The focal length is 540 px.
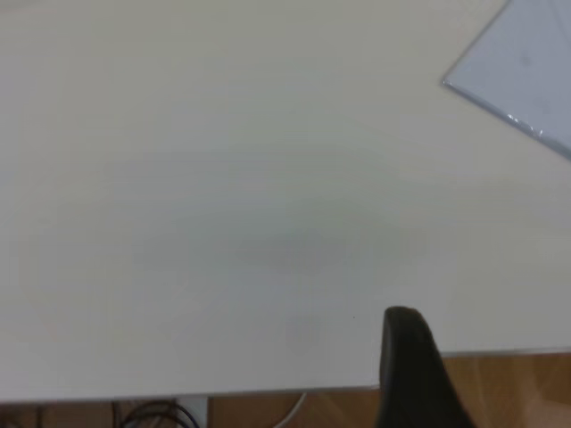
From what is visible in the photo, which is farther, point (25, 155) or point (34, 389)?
point (25, 155)

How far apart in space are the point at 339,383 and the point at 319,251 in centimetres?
11.9

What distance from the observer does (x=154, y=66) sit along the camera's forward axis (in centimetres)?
59.4

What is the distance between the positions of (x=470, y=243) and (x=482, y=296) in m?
0.05

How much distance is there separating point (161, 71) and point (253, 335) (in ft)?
1.00

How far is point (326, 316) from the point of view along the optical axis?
47.9 centimetres

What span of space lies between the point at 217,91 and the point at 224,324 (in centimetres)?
25.2

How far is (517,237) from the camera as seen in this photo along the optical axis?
51.3 centimetres

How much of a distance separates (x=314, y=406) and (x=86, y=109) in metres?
0.90

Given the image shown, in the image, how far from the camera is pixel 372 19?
62.3 cm

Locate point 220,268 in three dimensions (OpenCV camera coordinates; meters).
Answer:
(-0.064, 0.044, 0.497)

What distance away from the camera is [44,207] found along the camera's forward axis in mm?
523

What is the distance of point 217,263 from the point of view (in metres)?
0.50

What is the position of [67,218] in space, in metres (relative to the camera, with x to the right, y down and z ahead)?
(-0.211, -0.002, 0.518)

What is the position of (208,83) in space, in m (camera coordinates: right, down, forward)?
(-0.089, -0.147, 0.585)

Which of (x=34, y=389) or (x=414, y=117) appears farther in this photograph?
(x=414, y=117)

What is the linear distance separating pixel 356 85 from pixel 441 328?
0.27 meters

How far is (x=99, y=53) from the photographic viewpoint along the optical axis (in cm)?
60.1

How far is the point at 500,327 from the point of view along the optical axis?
47.7 centimetres

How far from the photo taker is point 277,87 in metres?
0.58
